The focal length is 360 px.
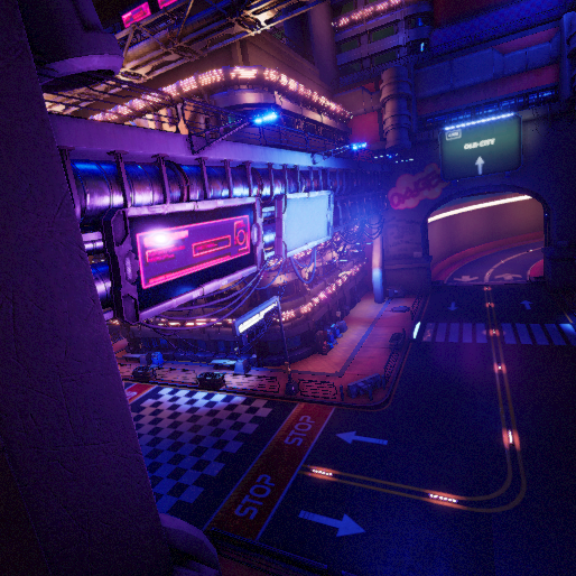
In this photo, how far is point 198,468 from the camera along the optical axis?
19866 millimetres

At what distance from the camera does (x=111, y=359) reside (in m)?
7.83

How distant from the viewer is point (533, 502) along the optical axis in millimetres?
14634

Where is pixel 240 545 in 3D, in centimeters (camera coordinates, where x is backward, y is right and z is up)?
(-1368, -179, -973)

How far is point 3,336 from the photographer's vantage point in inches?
239

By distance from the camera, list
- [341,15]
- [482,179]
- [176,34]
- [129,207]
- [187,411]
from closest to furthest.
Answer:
[129,207]
[176,34]
[187,411]
[482,179]
[341,15]

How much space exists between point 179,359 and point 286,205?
938 inches

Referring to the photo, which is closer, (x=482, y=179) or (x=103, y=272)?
(x=103, y=272)

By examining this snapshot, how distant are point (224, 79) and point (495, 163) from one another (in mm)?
28880

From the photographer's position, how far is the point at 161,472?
2009 cm

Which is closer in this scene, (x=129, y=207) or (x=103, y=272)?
(x=129, y=207)

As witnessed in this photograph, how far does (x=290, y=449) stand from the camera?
795 inches

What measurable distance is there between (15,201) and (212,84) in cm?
2358

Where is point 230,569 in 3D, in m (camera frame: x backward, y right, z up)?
(-13.75, -2.18, -10.70)

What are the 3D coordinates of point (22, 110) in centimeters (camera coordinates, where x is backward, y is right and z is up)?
(-644, -475, 319)

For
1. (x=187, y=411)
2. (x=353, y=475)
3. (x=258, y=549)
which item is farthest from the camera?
(x=187, y=411)

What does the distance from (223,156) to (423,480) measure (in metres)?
16.6

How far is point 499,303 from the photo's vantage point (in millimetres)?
37584

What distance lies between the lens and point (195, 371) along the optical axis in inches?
1271

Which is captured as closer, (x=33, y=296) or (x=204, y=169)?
(x=33, y=296)

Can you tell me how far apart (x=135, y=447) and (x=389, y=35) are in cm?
5706

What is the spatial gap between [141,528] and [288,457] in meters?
12.3

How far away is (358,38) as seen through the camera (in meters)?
49.3
